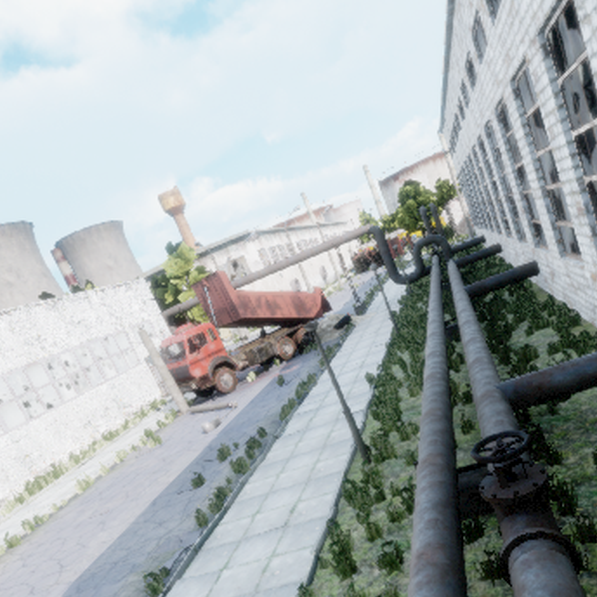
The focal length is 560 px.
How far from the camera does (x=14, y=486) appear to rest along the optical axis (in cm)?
2394

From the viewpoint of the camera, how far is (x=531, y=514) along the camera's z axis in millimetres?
5274

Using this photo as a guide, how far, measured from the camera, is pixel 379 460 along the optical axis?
1149 centimetres

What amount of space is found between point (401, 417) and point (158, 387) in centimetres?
2627

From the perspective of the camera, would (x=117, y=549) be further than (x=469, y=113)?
No

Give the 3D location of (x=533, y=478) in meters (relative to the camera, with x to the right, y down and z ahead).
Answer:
(2.51, 1.91, 5.52)

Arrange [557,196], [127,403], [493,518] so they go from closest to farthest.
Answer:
[493,518], [557,196], [127,403]

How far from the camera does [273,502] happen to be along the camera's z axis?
11800 mm

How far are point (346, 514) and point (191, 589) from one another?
307cm

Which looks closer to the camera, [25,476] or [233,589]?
[233,589]

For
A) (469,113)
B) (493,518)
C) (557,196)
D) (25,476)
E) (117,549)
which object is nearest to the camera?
(493,518)

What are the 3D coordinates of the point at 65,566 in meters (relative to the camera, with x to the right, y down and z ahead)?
(-5.78, 6.66, 13.17)

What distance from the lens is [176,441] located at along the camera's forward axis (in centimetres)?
2227

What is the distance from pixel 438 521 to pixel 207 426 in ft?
54.3

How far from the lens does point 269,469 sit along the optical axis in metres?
14.1

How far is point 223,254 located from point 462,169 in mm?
27887

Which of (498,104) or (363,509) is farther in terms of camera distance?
(498,104)

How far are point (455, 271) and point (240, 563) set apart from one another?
22.4 m

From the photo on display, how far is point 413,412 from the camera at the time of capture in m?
13.9

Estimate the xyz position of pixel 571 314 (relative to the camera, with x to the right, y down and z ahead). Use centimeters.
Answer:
(850, 57, 1688)

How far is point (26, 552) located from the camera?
15611mm

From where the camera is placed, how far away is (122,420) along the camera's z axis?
106 ft

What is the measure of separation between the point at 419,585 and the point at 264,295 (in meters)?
26.2
